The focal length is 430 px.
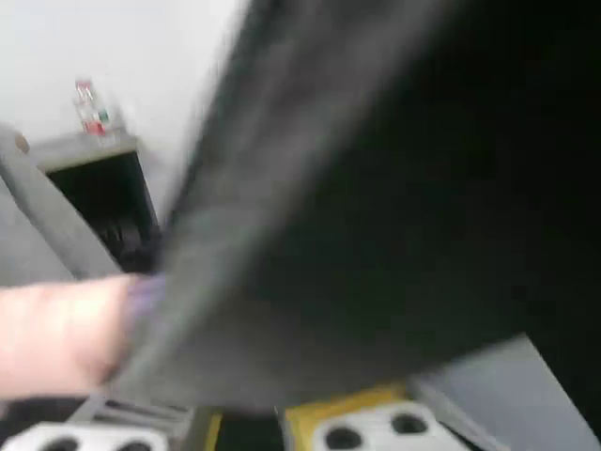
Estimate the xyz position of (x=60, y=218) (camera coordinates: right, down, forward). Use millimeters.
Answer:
(-308, -1, 577)

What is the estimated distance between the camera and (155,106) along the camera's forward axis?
159.7 centimetres

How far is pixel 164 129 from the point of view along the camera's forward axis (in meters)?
1.628

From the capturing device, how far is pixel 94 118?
5.223 feet

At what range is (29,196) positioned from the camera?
54.4cm

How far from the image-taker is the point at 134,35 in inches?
58.87

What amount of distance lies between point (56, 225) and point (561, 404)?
1.887ft

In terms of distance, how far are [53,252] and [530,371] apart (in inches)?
21.66

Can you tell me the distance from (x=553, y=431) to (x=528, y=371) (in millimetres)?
45

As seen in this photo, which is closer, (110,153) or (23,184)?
(23,184)

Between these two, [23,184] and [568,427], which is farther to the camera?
[23,184]

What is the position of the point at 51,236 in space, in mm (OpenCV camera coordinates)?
(-312, 22, 563)

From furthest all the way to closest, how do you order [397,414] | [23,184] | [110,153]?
1. [110,153]
2. [23,184]
3. [397,414]

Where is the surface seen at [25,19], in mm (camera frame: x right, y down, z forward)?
(-885, -672, 1431)

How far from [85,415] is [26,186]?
555 millimetres

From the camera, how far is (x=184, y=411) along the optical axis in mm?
81

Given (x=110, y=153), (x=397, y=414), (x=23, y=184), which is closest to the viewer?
(x=397, y=414)

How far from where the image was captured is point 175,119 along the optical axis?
162.0cm

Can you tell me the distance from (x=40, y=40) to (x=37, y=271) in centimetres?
126.7

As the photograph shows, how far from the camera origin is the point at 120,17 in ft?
4.818

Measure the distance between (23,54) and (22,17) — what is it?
0.122m

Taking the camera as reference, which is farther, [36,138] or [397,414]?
[36,138]

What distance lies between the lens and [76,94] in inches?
60.91
